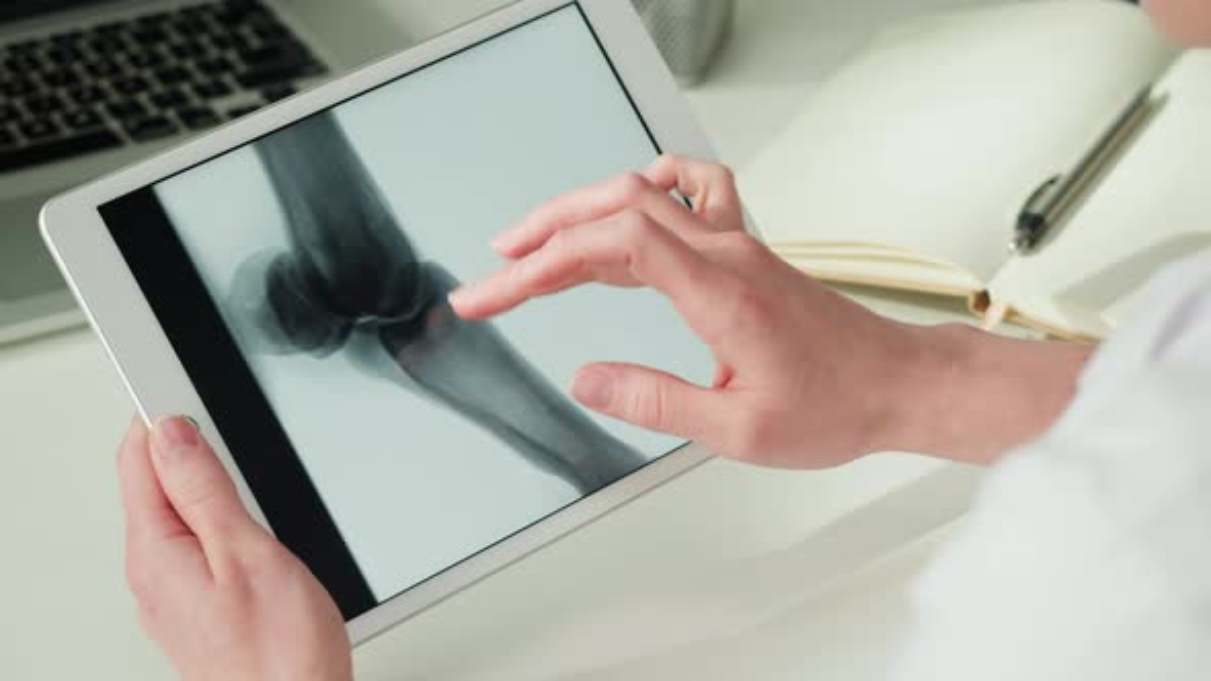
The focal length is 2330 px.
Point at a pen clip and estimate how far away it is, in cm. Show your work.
Pixel: (1031, 218)
Edge pixels: (1017, 253), (1056, 175)
Size in pixels = sqrt((1056 - 1017)^2 + (253 - 175)^2) = 87 px
Physical size ≈ 4.5 cm
Distance = focal length * physical size / size in pixels = 2330 * 4.5 / 87 = 120.5 cm
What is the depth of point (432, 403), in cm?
101.9
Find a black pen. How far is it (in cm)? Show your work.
Pixel: (1074, 179)
Edge pixels: (1010, 251), (1150, 85)
Size in pixels = sqrt((1150 - 1010)^2 + (251 - 85)^2) = 217 px
Physical size ≈ 11.4 cm
Distance = focal length * physical size / size in pixels = 2330 * 11.4 / 217 = 122.4 cm
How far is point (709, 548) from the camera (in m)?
1.071
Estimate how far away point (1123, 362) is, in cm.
75.6
